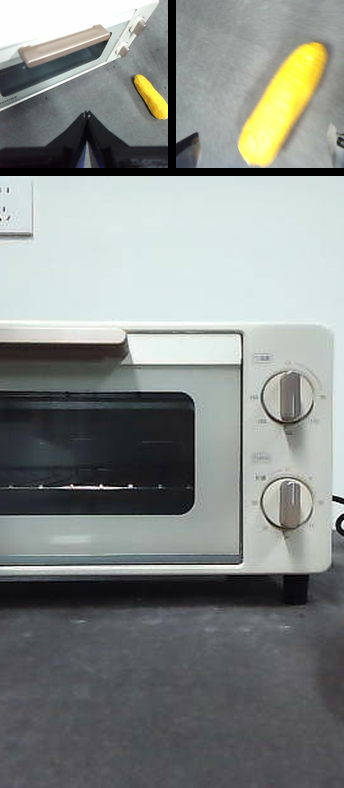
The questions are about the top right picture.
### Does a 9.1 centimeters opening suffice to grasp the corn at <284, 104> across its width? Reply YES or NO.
YES

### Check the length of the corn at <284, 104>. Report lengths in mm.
Best guess, 138 millimeters.

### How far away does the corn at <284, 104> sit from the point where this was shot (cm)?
About 22.4 centimeters.

